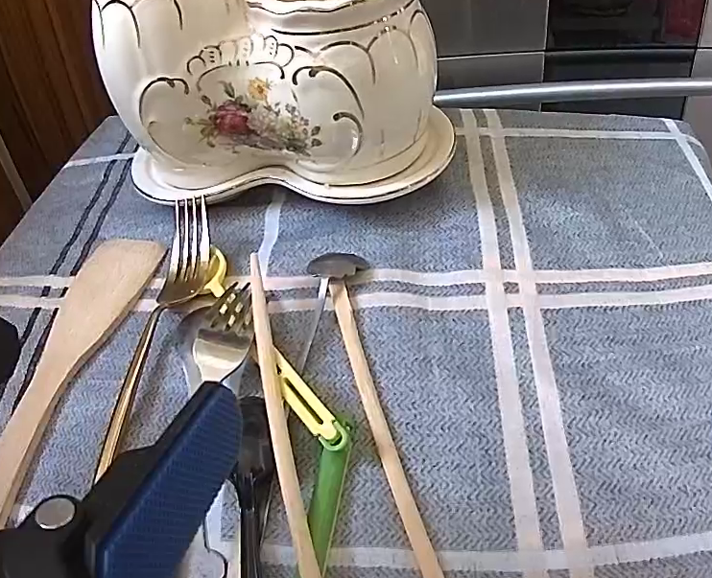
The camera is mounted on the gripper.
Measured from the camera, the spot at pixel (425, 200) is 309 mm away.
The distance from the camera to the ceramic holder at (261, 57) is 248 mm.
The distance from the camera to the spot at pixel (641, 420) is 203 mm.
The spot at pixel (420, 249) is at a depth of 288 mm.
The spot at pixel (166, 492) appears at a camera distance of 87 mm.
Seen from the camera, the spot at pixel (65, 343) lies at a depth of 270 mm.
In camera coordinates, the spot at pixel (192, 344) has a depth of 262 mm.
